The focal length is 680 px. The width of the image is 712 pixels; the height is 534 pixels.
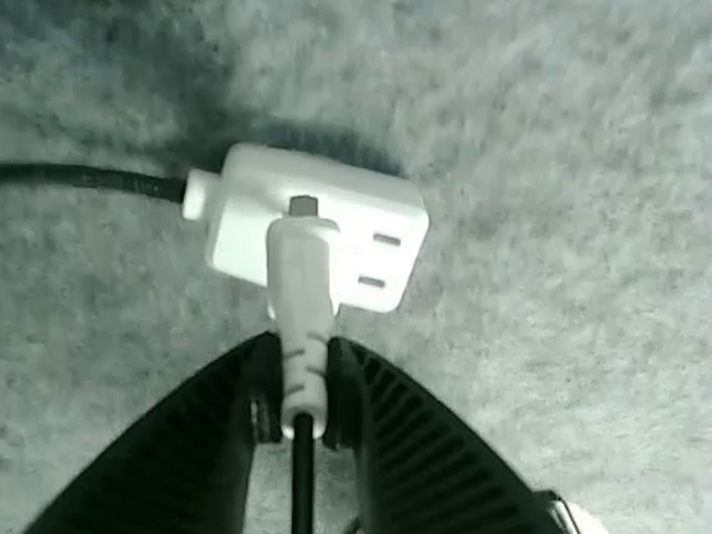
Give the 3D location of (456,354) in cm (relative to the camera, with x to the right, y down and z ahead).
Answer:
(3.0, 2.6, 20.9)

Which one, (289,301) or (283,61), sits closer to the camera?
(289,301)

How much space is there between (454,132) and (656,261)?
73 mm

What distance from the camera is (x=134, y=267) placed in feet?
0.606

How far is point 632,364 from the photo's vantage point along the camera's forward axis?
0.707 feet

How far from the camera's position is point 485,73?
0.156 meters

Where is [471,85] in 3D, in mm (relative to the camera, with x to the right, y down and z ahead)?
(27, -42, 158)

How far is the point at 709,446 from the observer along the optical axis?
0.241 m

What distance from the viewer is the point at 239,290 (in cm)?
19.1

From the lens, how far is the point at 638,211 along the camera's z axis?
18.1 cm

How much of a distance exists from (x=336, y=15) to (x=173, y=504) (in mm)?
104

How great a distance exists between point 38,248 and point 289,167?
2.87 inches

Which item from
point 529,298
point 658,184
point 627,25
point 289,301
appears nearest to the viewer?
point 289,301

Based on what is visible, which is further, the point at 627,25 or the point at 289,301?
the point at 627,25

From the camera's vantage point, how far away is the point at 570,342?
0.684ft

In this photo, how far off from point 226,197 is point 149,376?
0.256 ft

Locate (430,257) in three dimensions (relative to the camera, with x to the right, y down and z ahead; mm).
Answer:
(20, -3, 186)

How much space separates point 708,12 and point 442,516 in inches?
4.98

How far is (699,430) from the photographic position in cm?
23.5

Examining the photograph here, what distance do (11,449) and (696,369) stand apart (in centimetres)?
21.8

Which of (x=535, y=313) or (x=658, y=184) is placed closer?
(x=658, y=184)

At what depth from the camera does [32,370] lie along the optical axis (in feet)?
0.671

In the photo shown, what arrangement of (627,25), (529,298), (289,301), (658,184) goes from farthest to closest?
(529,298) > (658,184) > (627,25) > (289,301)
